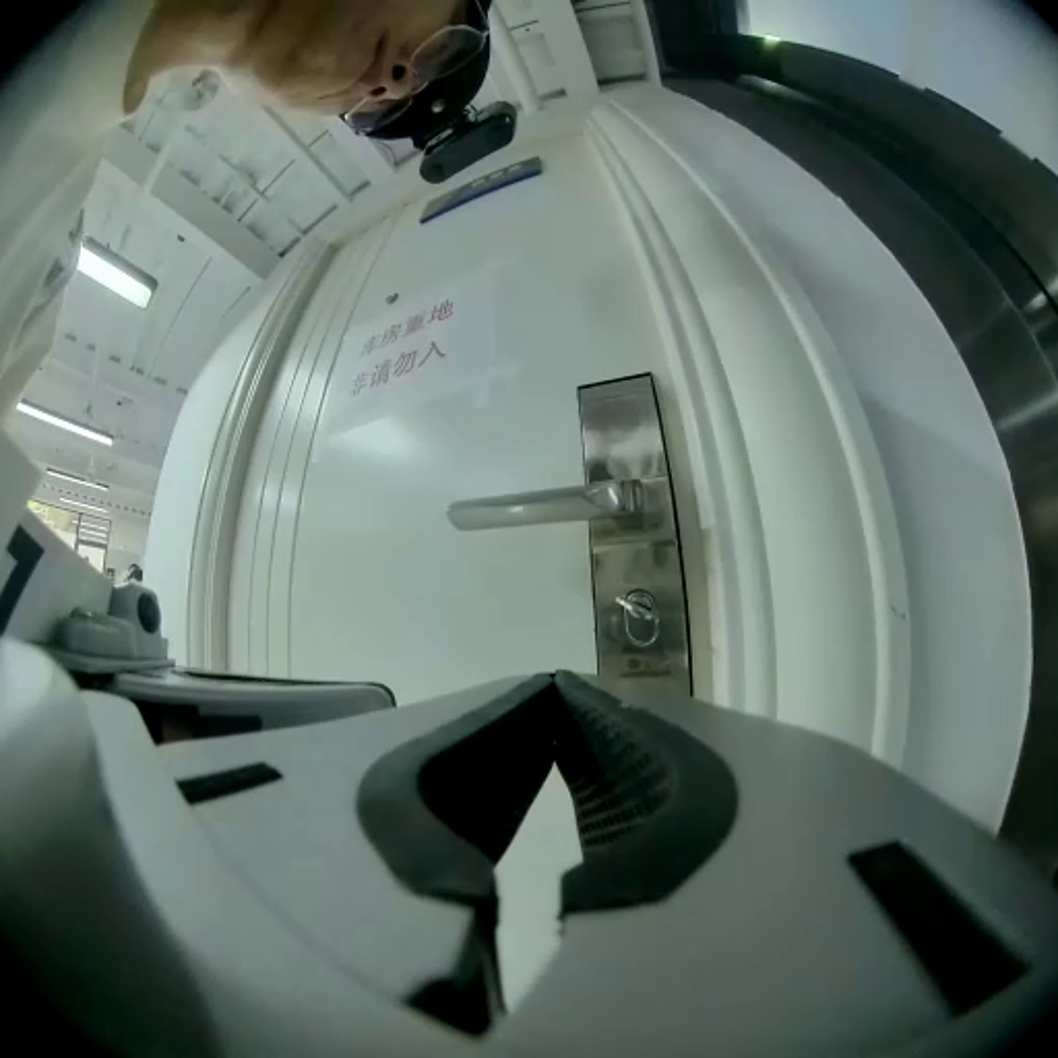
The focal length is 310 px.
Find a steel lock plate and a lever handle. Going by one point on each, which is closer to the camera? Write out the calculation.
Steel lock plate: pixel (618, 424), depth ≈ 25.7 cm
Lever handle: pixel (536, 505), depth ≈ 19.8 cm
Depths: 19.8 < 25.7
Closer: lever handle
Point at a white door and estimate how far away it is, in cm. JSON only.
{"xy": [412, 602], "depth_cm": 29.7}
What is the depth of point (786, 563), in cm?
16.5
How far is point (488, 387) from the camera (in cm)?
32.0
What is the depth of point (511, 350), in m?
0.323
